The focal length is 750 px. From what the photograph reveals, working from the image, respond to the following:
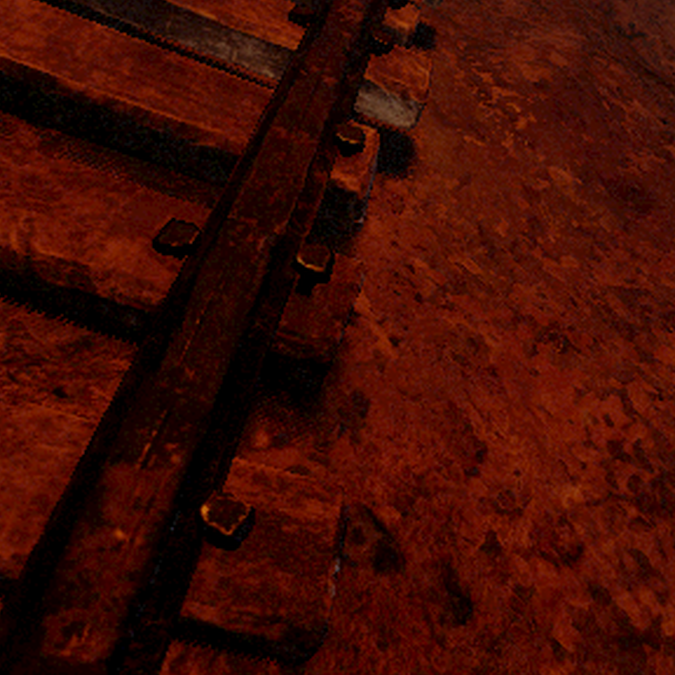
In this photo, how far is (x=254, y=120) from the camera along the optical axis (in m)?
1.43

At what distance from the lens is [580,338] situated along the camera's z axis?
159 cm

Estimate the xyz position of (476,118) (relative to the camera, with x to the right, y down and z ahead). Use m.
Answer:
(0.42, -0.66, 2.15)

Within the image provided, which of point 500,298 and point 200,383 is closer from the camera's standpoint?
point 200,383

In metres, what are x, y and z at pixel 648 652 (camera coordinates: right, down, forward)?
(0.46, 0.46, 1.09)

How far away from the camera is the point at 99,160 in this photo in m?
1.45

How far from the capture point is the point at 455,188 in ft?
6.07

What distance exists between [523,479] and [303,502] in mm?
461

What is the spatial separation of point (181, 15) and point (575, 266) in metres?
1.09

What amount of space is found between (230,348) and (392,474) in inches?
14.4

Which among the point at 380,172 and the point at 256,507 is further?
the point at 380,172

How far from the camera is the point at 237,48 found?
1.70 m

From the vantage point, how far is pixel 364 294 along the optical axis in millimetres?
1446

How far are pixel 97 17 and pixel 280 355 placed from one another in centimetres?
121

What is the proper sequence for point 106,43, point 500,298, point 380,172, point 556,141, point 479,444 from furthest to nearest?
point 556,141 > point 380,172 > point 500,298 > point 106,43 > point 479,444

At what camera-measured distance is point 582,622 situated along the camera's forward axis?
3.59ft

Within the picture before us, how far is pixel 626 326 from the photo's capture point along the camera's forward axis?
5.52 ft

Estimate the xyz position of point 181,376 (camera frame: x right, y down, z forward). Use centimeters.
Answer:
(-17, 4, 92)

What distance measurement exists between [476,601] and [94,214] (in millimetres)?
777

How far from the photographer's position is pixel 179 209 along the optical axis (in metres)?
1.22

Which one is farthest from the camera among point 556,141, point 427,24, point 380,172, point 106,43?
point 427,24

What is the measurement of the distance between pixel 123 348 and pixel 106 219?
0.19 meters

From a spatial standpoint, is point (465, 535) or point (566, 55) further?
point (566, 55)
